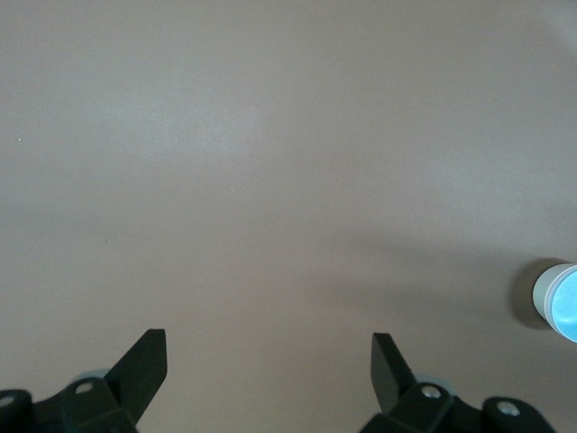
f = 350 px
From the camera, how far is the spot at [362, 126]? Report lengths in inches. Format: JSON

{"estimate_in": 21.2}

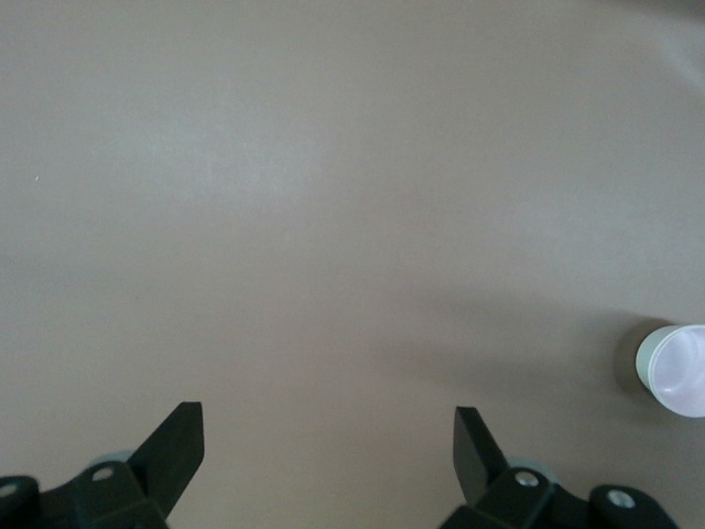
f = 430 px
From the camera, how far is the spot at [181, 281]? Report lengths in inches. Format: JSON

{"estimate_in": 23.0}

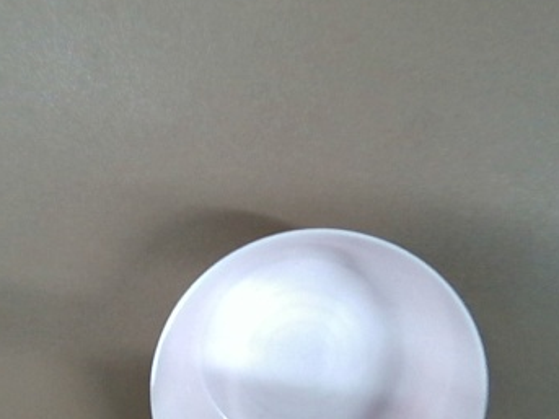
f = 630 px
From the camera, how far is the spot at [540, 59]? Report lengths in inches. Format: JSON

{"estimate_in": 10.5}

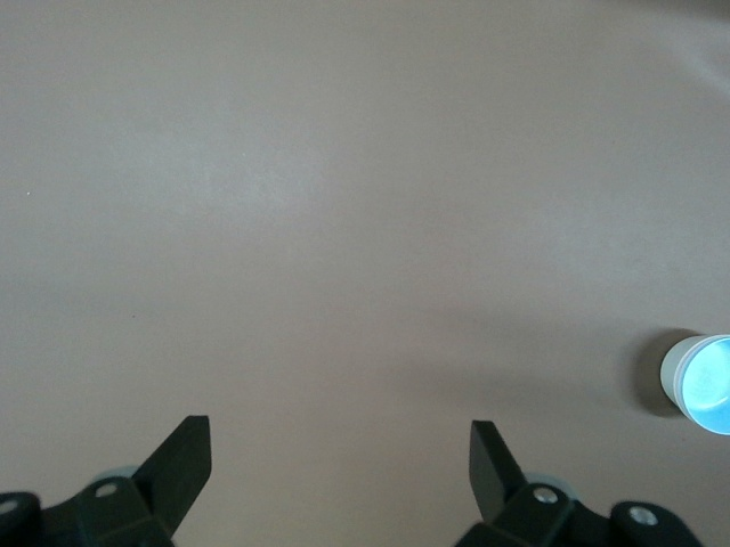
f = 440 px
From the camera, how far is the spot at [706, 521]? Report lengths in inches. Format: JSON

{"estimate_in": 23.2}

